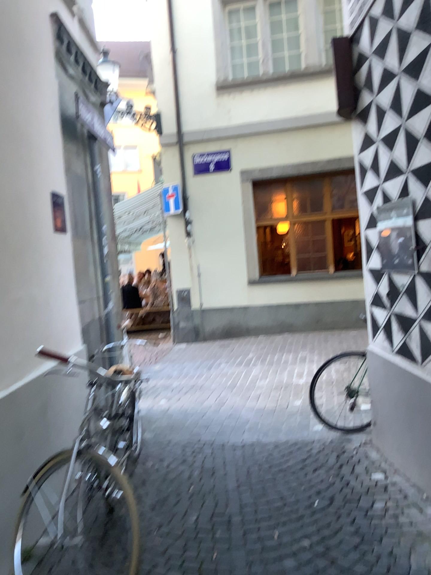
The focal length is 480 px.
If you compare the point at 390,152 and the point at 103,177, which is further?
the point at 103,177

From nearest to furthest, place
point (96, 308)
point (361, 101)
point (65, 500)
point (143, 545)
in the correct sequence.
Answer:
point (65, 500) < point (143, 545) < point (361, 101) < point (96, 308)

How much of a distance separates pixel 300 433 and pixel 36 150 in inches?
115

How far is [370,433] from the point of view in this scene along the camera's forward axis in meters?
3.67

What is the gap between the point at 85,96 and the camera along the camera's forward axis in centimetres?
425

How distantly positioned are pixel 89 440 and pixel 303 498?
148 centimetres

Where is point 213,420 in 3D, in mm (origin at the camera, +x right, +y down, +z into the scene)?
(-12, 1302, 4480)

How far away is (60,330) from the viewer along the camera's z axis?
3.25 metres

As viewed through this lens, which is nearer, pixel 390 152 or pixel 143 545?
pixel 143 545

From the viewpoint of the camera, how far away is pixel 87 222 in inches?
163

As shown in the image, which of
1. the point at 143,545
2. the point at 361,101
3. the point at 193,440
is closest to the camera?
the point at 143,545

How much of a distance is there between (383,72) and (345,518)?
2464mm

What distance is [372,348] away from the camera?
319 centimetres

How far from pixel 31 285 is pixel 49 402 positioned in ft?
2.27

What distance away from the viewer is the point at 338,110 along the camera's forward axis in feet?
10.8

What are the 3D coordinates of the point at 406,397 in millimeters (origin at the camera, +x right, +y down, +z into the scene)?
(1116, 677, 2779)

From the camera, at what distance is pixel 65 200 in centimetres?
356

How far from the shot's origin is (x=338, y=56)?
325cm

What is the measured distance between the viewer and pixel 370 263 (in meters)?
3.14

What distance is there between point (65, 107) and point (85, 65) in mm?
779

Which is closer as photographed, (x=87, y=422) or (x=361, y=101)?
(x=87, y=422)

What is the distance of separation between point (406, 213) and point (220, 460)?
7.02ft

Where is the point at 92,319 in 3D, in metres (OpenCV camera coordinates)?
(-1.04, 0.32, 4.05)
